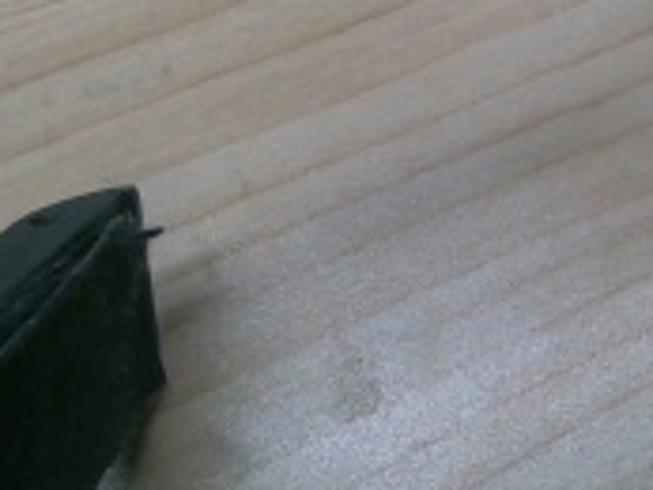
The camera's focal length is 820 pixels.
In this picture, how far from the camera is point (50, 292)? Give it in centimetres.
About 7.2 centimetres
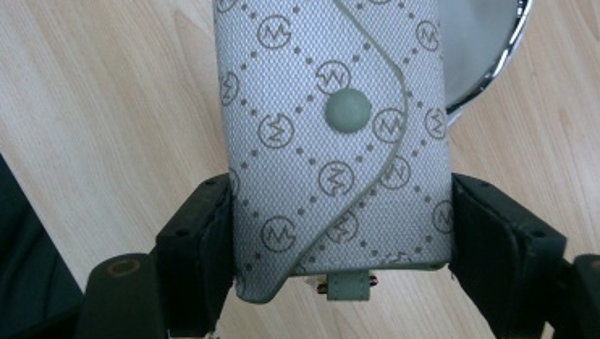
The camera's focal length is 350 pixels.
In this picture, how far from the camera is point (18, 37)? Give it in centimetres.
About 21.1 centimetres
